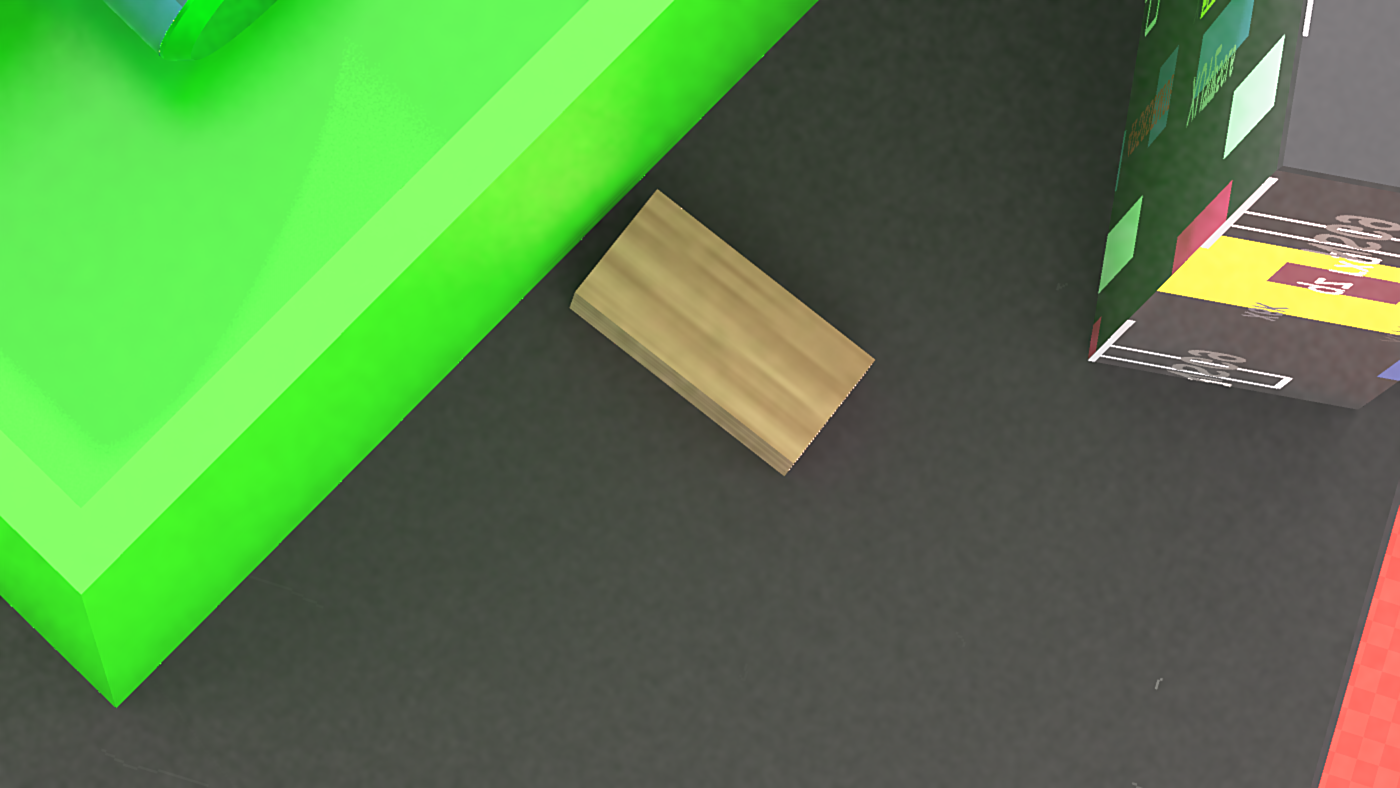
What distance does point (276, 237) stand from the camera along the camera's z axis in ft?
3.769

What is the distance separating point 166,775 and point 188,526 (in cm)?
17.3

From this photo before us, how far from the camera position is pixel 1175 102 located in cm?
109.4

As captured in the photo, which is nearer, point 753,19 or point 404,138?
point 753,19

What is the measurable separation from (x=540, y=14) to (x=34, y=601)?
0.613 feet

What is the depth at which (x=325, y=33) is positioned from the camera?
3.792ft

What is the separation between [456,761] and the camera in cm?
113.9

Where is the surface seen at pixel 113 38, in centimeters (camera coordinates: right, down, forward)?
(-12.3, -7.5, 115.2)

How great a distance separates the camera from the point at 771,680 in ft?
3.762

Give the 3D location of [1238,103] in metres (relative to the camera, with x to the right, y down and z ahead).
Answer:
(0.099, -0.053, 1.005)

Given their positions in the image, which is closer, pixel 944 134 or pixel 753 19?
pixel 753 19

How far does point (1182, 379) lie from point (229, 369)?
299 millimetres

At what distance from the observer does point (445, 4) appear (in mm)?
1159

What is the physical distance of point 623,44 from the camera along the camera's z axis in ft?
3.080

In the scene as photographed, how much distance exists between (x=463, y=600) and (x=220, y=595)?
0.052 metres

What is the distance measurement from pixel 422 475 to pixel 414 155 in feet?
0.221

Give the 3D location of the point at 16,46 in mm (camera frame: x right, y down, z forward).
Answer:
(-143, -73, 1150)

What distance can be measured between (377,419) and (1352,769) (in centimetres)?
104.0

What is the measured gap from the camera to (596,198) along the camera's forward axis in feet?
3.649

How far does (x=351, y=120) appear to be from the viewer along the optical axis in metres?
1.154
